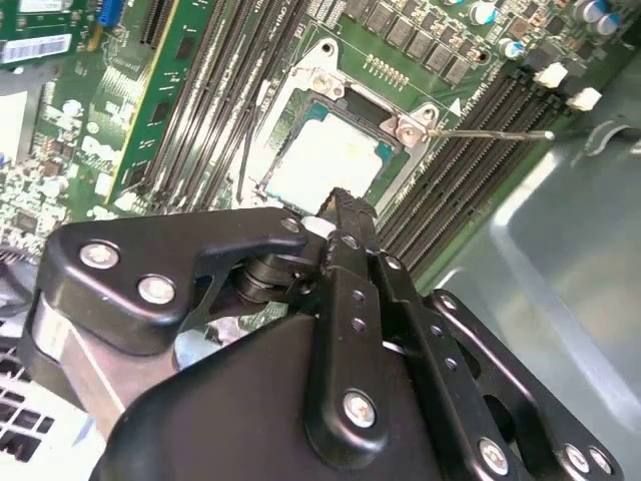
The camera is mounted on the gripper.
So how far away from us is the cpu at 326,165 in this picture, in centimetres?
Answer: Roughly 19.4 centimetres
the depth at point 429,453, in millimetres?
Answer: Roughly 69 millimetres
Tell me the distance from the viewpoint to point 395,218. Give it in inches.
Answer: Roughly 8.5 inches
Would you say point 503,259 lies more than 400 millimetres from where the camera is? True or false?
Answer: False
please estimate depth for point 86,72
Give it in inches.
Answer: Roughly 7.1 inches
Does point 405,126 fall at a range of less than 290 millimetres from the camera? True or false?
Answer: True
